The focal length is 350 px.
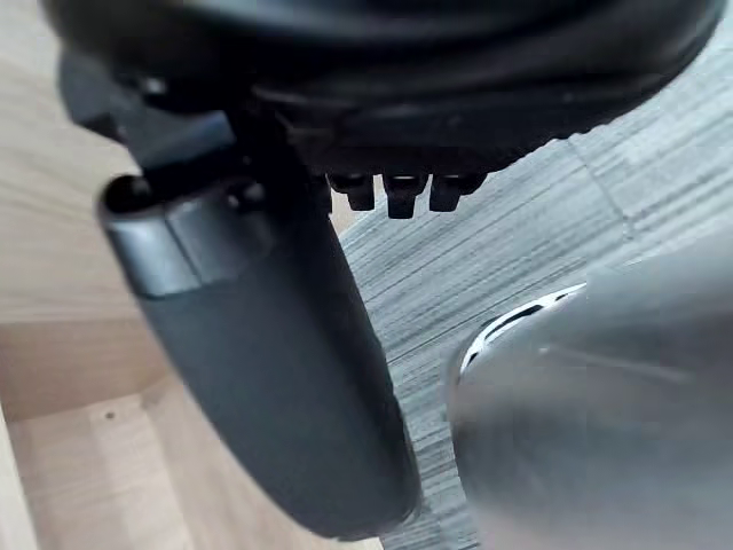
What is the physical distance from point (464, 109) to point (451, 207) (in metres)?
0.087

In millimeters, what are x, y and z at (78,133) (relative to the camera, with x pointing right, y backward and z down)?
(-217, -254, -106)

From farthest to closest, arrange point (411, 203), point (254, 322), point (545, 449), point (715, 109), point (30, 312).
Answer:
1. point (715, 109)
2. point (30, 312)
3. point (411, 203)
4. point (545, 449)
5. point (254, 322)

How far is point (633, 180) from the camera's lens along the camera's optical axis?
0.523 metres

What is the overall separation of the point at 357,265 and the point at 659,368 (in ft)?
1.960

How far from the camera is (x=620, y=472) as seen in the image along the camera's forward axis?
82 mm

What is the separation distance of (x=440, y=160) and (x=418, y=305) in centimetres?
57.4

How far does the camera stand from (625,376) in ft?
0.324

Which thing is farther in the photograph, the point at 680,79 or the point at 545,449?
the point at 680,79

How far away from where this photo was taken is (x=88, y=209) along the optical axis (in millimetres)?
304

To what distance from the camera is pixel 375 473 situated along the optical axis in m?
0.072

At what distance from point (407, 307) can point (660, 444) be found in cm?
56.0

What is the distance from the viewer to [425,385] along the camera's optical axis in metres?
0.618

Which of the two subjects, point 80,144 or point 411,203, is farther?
point 80,144

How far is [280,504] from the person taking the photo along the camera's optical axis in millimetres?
73

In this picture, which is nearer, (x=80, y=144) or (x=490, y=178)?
(x=80, y=144)

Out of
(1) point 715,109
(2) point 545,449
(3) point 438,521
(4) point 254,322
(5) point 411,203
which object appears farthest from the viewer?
(3) point 438,521

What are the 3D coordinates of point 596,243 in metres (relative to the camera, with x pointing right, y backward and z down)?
(0.343, -0.536, -0.052)

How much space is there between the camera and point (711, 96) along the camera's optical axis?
1.611 ft

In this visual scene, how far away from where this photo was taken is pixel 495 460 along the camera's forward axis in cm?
10.2

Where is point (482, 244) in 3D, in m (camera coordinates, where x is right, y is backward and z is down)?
(0.188, -0.597, -0.056)

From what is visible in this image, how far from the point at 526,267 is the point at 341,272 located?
1.871 ft

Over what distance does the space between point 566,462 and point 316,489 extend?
64 millimetres
